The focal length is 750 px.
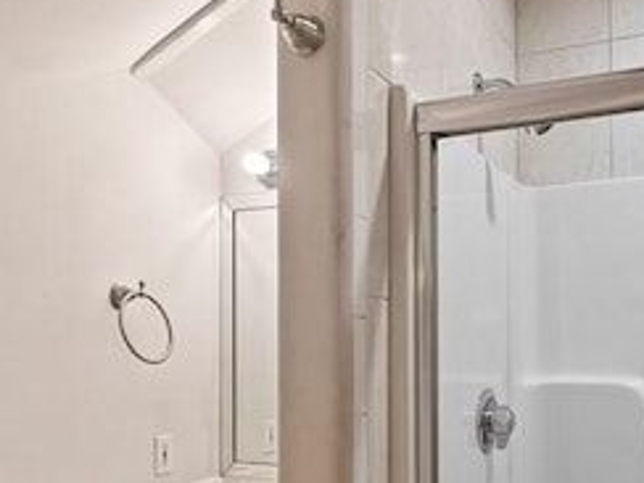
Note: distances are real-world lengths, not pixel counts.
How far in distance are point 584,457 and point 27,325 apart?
1.39m

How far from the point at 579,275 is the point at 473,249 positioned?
0.46m

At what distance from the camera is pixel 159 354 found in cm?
228

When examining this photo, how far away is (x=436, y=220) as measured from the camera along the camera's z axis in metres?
1.30

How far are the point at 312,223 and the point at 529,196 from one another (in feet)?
2.40

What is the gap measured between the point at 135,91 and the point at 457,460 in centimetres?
148

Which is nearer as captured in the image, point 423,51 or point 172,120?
point 423,51

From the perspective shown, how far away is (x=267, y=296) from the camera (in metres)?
2.44

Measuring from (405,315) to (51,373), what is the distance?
1.11 metres

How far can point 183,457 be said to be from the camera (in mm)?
2311

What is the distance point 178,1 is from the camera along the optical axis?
1914mm

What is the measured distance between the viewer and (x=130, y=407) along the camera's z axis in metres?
2.17

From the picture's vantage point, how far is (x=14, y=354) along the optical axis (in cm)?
190

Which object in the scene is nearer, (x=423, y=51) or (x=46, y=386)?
(x=423, y=51)

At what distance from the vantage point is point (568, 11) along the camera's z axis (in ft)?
6.88

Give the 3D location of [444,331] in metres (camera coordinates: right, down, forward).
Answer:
(0.22, 0.16, 1.31)

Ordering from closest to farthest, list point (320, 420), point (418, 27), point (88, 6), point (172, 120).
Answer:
point (320, 420) < point (418, 27) < point (88, 6) < point (172, 120)

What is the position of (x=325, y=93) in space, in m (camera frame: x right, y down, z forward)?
(0.01, -0.21, 1.17)

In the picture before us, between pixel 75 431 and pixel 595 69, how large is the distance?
1.67 m

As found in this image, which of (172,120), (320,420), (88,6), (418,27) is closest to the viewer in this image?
(320,420)

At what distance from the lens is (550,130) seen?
4.81 feet

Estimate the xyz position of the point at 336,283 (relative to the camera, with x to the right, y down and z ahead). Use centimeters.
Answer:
(3, 7, 113)

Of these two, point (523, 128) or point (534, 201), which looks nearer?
point (523, 128)
